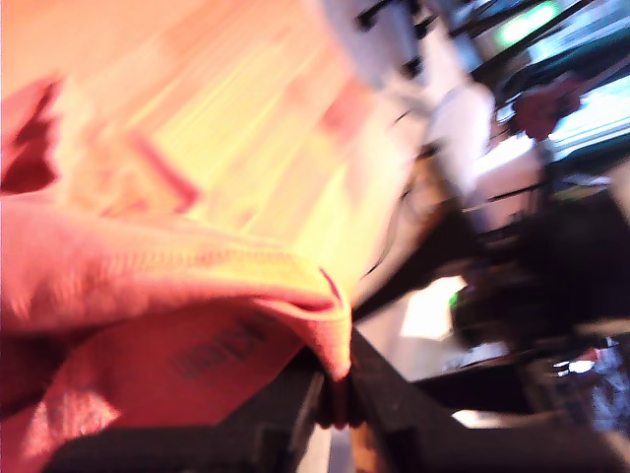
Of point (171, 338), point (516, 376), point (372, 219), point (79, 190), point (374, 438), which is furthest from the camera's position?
point (372, 219)

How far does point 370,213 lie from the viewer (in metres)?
0.48

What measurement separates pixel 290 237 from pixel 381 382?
11.68 inches

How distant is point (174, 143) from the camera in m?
0.32

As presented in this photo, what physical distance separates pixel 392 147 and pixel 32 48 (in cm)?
37.4

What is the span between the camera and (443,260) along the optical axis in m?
0.20

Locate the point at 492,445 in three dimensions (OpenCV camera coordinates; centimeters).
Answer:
(2.0, 2.4, 5.4)

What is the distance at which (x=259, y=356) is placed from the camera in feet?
0.36

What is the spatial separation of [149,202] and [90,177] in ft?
0.12

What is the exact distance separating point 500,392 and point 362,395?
124 millimetres

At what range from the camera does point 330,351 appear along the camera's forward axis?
0.10m

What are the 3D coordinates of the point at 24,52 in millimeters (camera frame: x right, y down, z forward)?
(-175, -112, 258)

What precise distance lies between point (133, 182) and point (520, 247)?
0.24 m

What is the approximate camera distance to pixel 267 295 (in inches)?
4.09

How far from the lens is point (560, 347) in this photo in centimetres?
19.7

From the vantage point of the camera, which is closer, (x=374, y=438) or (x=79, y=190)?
(x=374, y=438)

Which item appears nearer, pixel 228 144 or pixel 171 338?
pixel 171 338

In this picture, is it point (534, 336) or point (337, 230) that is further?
point (337, 230)

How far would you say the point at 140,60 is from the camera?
31.2cm

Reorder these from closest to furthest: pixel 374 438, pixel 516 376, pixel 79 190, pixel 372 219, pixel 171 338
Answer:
pixel 374 438
pixel 171 338
pixel 516 376
pixel 79 190
pixel 372 219

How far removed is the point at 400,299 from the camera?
0.686 feet

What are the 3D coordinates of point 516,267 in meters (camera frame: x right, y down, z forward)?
(0.087, 0.010, 0.206)

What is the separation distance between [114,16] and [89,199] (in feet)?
0.44
